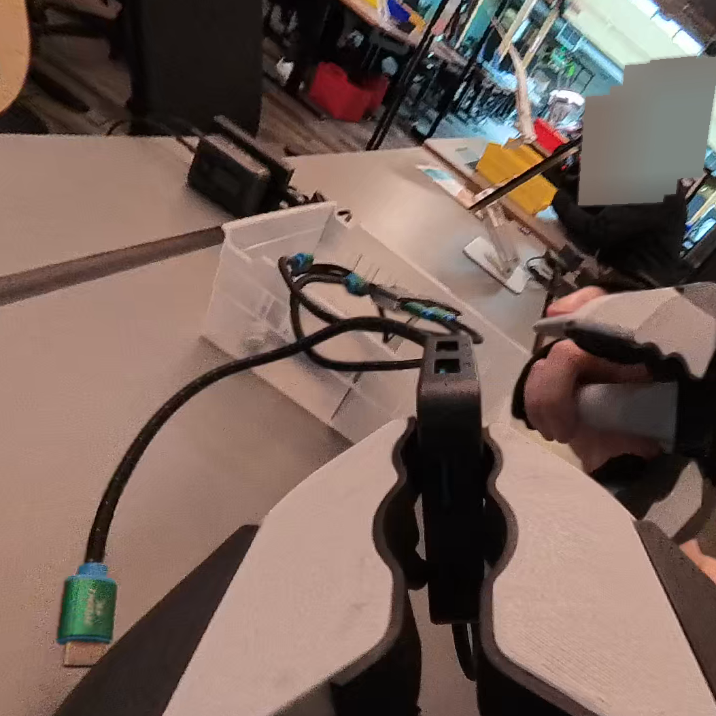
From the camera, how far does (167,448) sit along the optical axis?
1.305ft

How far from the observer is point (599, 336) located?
6.50 inches

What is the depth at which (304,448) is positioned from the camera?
464 millimetres

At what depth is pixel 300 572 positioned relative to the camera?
83mm

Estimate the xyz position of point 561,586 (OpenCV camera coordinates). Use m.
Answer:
(0.030, 0.034, 0.072)

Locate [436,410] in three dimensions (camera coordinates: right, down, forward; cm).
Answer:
(1.7, 1.1, 11.1)

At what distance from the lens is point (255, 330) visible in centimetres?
49.3

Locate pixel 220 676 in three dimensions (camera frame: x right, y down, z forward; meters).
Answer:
(-0.017, 0.041, 0.067)

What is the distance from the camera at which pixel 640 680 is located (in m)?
0.06

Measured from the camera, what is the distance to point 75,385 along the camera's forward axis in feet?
1.34

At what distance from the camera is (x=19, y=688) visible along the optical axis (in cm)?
24.7

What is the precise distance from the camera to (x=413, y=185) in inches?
60.08
